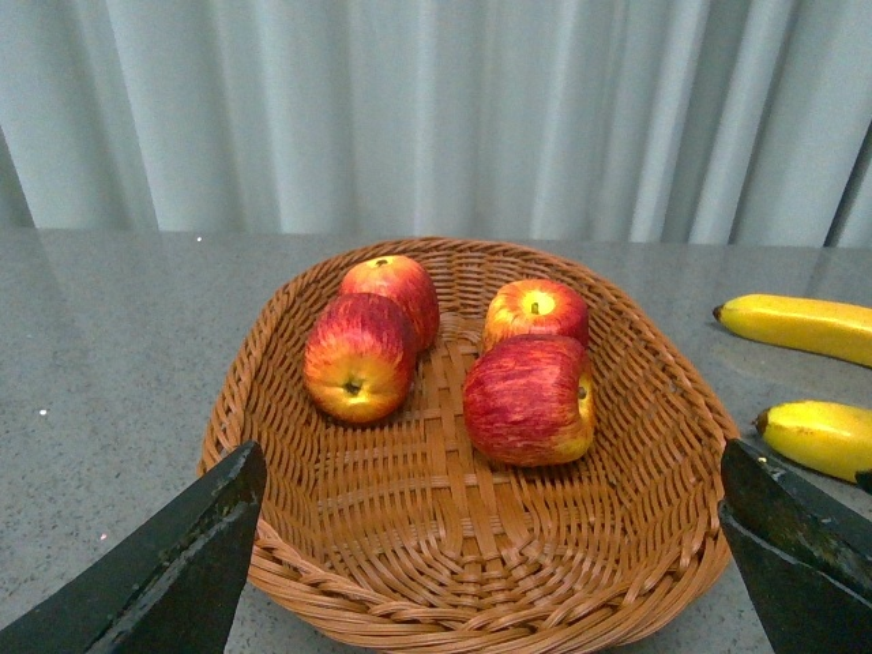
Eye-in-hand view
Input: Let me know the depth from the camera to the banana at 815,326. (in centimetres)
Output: 41.6 centimetres
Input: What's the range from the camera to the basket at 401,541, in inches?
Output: 9.8 inches
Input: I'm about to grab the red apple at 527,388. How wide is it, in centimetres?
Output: 6.7 centimetres
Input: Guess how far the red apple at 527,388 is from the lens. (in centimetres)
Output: 25.6 centimetres
